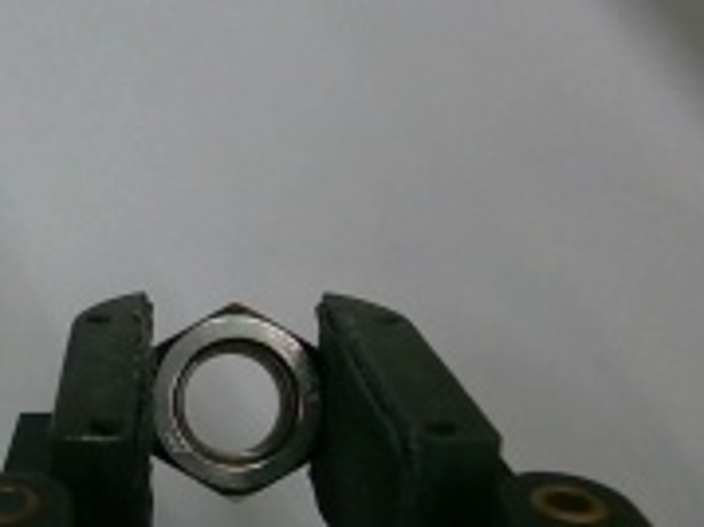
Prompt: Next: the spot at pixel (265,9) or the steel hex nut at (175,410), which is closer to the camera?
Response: steel hex nut at (175,410)

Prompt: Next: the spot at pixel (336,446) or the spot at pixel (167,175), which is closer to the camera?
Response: spot at pixel (336,446)

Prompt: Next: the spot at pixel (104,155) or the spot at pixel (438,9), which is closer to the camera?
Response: spot at pixel (104,155)

